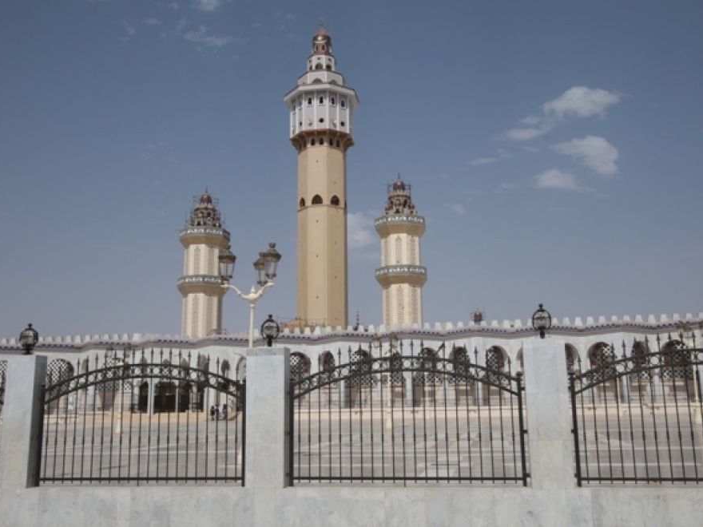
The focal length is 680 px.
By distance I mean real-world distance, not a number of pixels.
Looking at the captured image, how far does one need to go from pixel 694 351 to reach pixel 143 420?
97.3 ft

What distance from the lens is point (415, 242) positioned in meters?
52.4

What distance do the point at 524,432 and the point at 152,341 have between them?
125ft

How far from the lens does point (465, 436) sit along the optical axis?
20.9 meters

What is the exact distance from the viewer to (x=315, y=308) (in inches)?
2066

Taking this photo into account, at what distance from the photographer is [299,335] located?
147 ft

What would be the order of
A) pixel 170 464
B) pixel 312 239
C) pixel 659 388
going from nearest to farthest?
1. pixel 170 464
2. pixel 659 388
3. pixel 312 239

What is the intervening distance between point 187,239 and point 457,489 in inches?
1923

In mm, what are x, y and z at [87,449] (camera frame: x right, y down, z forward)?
(-7482, 5264, 19507)

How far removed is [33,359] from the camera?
9533 millimetres

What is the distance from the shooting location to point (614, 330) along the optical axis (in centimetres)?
4185

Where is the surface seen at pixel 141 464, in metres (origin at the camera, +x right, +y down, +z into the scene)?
(-4.57, 4.38, 14.97)

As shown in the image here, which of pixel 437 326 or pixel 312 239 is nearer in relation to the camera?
pixel 437 326

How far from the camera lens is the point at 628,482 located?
440 inches

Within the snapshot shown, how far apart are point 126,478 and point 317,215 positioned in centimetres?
4494

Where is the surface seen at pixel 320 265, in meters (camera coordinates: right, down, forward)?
(-2.38, 0.15, 52.97)

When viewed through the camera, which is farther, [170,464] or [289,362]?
[170,464]

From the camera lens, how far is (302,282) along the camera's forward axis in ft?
176

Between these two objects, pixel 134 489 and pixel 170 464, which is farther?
pixel 170 464

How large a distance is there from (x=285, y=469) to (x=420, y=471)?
464 cm

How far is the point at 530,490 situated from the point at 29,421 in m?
6.70

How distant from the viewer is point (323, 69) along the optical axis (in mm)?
56811

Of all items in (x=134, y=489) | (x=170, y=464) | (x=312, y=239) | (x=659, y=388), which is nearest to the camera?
(x=134, y=489)
